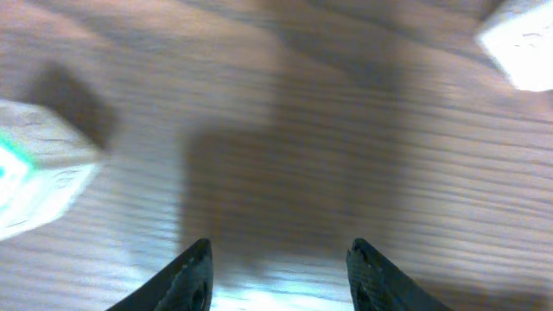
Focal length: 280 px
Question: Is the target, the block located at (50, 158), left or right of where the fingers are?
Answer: In this image, the block located at (50, 158) sits on the gripper's left.

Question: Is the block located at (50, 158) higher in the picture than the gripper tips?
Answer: Yes.

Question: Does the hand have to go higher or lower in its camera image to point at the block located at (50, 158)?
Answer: From the wrist cam's viewpoint, getting the tool on the block located at (50, 158) means going up.

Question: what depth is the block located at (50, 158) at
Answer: The block located at (50, 158) sits 0.074m from the camera.

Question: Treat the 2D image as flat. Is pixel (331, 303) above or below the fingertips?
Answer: Pixel (331, 303) appears below the fingertips in the 2D image.

